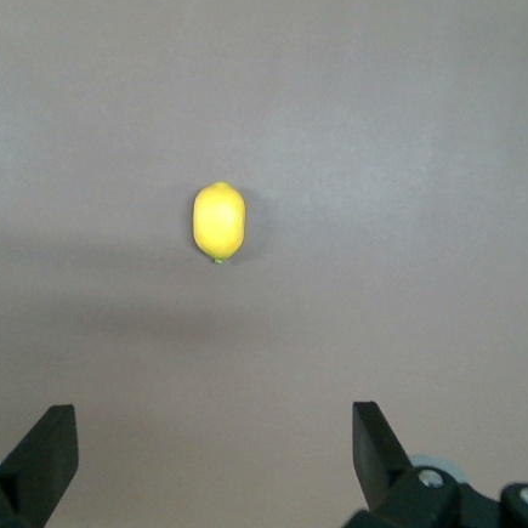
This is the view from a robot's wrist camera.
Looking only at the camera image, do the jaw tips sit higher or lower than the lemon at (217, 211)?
Lower

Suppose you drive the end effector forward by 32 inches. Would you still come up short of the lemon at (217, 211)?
Nope

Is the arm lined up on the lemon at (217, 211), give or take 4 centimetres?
Nope

